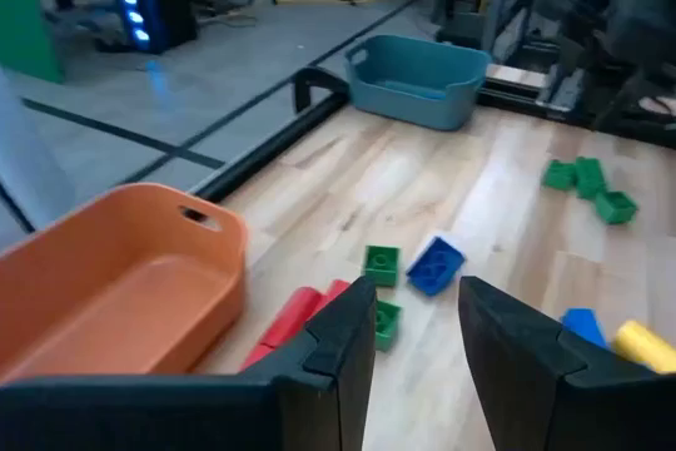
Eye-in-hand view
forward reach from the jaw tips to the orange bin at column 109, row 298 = 8 in.
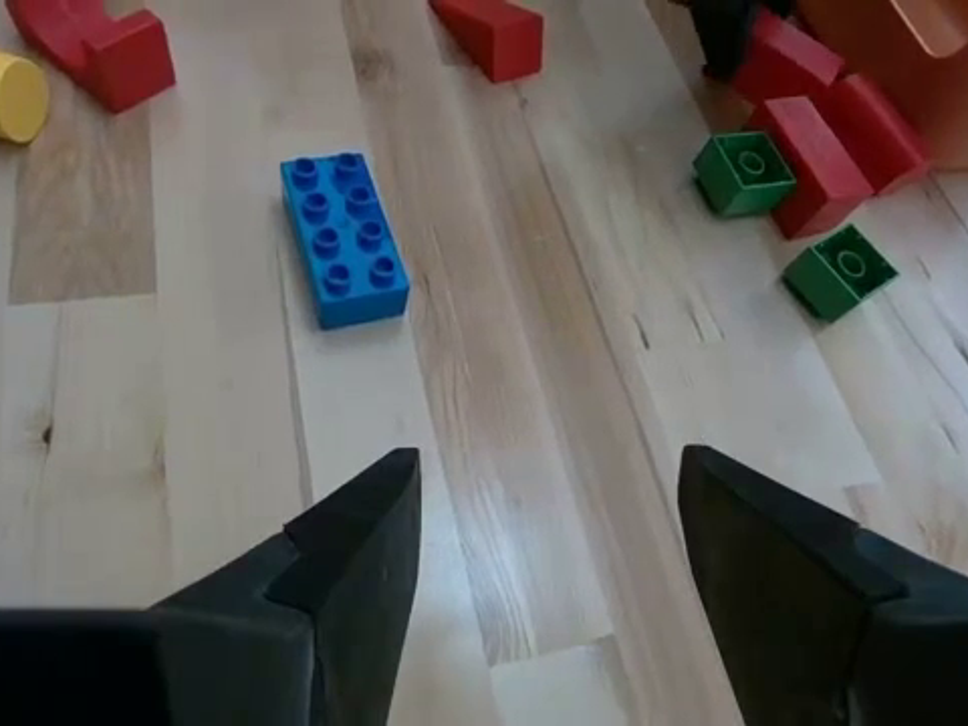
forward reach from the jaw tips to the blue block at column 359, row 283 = 5 in.
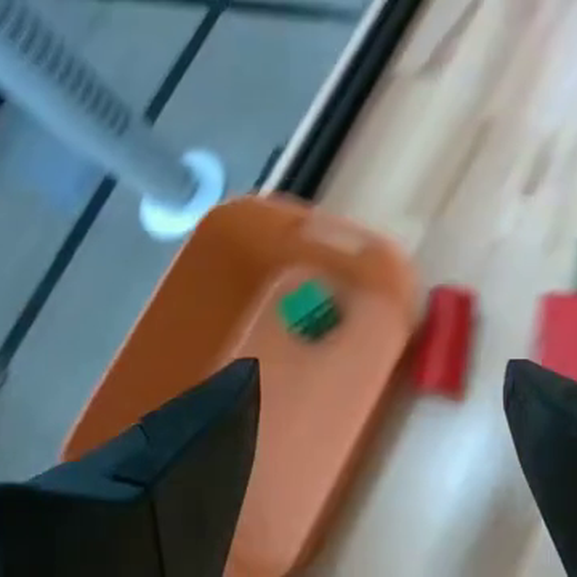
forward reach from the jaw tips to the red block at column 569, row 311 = 6 in.
